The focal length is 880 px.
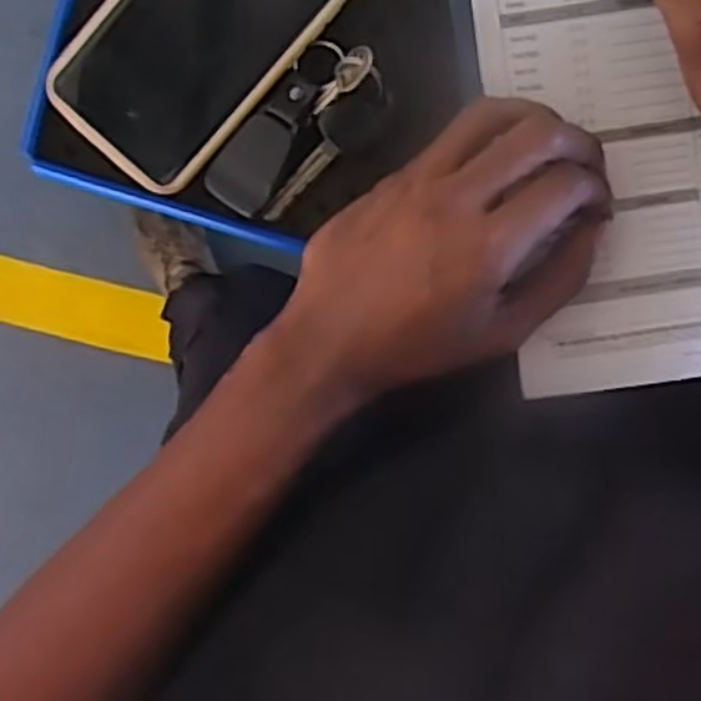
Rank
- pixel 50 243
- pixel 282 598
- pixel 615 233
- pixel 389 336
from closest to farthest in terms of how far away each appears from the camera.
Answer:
pixel 282 598, pixel 389 336, pixel 615 233, pixel 50 243

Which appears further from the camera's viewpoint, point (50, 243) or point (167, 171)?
point (50, 243)

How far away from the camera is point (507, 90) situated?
0.379 metres

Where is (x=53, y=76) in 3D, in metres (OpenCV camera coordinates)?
(-0.137, -0.126, 0.393)

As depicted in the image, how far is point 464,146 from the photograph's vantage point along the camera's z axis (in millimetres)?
357

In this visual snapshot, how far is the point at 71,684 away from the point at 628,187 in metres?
0.314

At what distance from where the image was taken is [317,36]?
0.390m

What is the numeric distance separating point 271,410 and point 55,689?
0.435ft

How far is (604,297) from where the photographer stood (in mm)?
406

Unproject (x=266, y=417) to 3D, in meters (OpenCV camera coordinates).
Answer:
(-0.036, 0.027, 0.378)

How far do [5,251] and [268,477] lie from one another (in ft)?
3.720

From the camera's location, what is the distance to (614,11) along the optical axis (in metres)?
0.377

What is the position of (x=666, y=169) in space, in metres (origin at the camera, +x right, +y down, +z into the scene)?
(0.144, -0.083, 0.397)

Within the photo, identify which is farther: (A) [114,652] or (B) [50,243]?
(B) [50,243]

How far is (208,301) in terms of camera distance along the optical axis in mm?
814

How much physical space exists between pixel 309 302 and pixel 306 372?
31mm

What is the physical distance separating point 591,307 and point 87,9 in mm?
272

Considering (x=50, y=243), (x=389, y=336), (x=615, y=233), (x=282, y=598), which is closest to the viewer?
(x=282, y=598)

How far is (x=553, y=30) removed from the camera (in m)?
0.376

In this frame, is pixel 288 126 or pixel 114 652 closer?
pixel 114 652

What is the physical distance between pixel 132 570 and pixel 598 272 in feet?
0.785

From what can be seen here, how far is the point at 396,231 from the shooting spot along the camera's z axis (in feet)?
1.182

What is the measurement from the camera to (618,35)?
14.81 inches
